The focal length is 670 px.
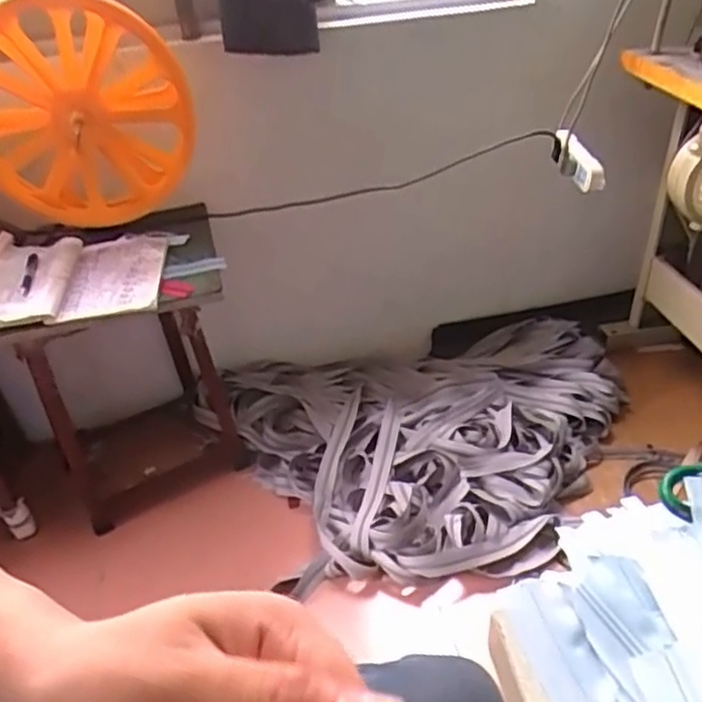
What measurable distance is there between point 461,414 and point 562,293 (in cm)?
48.3

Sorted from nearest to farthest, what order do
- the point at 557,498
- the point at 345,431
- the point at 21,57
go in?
1. the point at 21,57
2. the point at 557,498
3. the point at 345,431

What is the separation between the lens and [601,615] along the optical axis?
336 mm

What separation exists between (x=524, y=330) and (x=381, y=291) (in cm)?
38.0

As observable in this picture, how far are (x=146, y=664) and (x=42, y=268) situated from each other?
1.041 meters

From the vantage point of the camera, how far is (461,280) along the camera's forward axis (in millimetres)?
1545

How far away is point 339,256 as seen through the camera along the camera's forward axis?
1549 millimetres

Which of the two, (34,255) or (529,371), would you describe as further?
(529,371)

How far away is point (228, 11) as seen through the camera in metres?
1.059

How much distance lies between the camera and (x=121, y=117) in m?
1.111

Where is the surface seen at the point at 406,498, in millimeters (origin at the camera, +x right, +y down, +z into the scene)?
(108, 283, 1280)

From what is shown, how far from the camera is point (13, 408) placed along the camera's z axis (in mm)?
1431

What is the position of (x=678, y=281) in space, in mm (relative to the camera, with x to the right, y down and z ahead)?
(753, -158, 1520)

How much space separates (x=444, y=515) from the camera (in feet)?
4.114

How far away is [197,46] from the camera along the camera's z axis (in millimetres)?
1163

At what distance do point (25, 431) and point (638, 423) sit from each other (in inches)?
53.28

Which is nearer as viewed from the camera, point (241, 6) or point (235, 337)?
point (241, 6)

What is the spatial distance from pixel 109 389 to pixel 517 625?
1.267m

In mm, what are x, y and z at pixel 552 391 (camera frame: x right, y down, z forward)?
(453, 91, 1492)

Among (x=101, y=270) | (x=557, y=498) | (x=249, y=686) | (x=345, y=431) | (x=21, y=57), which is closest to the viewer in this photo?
(x=249, y=686)

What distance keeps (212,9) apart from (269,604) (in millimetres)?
1083

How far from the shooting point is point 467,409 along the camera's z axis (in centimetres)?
142.6

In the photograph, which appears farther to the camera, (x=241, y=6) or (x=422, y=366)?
(x=422, y=366)
